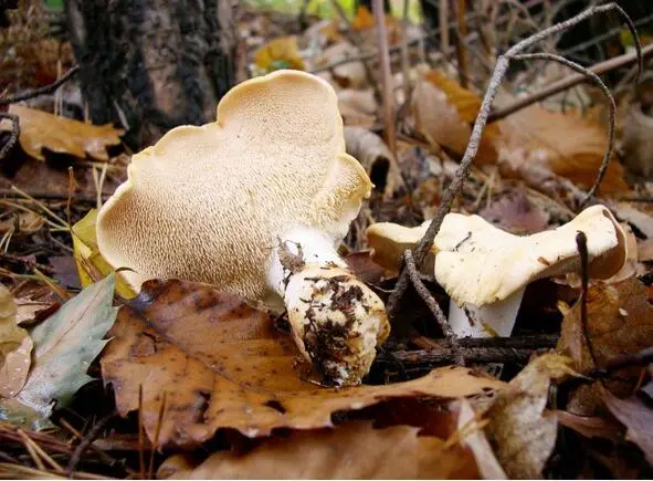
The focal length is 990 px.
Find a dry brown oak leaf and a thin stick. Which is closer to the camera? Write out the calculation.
Dry brown oak leaf: pixel (231, 370), depth ≈ 31.5 cm
Thin stick: pixel (477, 138), depth ≈ 35.4 cm
Comparison: 31.5 < 35.4
Answer: dry brown oak leaf
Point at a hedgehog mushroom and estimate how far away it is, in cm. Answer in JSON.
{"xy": [256, 215], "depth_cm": 35.8}
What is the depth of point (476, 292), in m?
0.325
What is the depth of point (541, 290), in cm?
37.1
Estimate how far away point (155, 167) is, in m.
0.346
